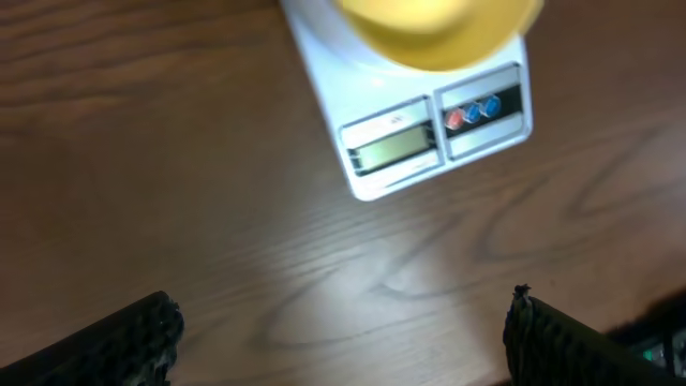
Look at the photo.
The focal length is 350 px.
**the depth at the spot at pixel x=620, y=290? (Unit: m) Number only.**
0.355

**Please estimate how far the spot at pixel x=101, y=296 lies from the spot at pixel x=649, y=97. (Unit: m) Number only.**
0.487

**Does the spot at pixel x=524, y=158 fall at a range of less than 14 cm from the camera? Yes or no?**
no

